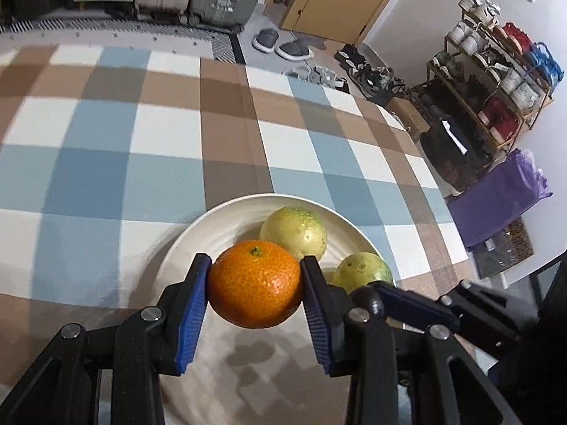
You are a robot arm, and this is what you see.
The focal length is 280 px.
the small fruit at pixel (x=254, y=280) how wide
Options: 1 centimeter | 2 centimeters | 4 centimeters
4 centimeters
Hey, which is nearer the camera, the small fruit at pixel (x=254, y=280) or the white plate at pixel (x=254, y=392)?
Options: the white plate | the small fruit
the small fruit
